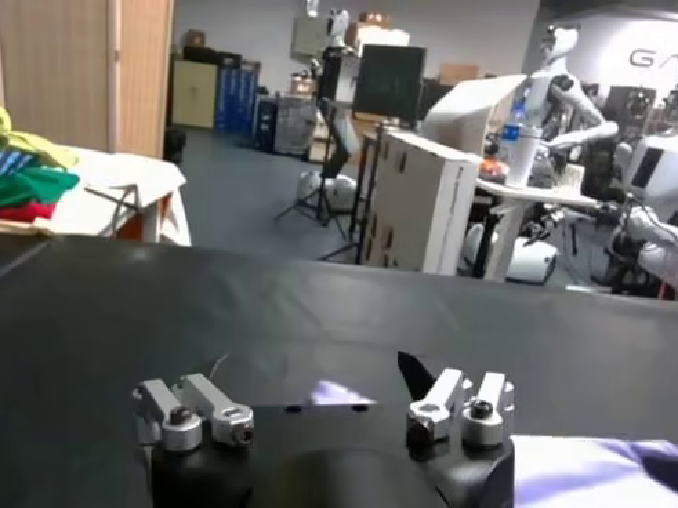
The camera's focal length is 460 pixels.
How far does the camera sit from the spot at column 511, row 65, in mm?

Roughly 6541 millimeters.

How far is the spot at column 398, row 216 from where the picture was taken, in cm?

Roughly 168.4 centimeters.

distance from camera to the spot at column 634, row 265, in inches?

Roughly 84.5 inches.

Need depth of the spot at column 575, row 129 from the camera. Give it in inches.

Roughly 109.2 inches.

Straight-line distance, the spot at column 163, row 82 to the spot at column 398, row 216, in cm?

Roughly 150.6 centimeters.

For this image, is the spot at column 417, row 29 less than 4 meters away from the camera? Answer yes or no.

No.

